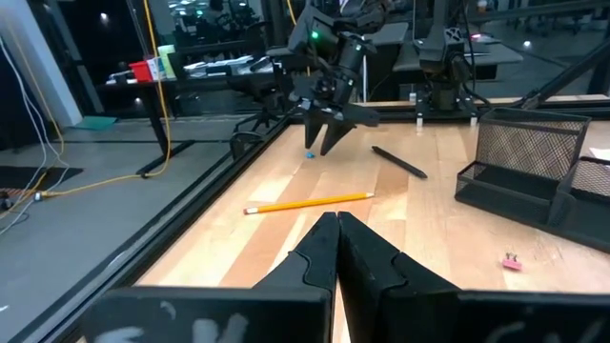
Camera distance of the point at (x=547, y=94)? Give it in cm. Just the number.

60

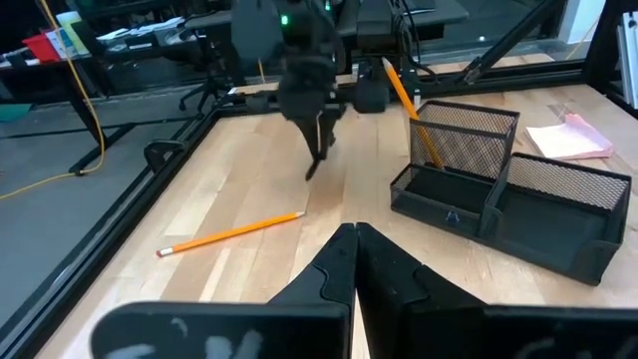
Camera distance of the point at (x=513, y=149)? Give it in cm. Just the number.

46

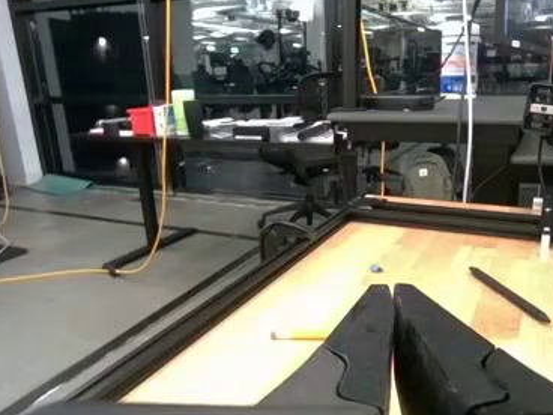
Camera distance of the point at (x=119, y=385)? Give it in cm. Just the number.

40

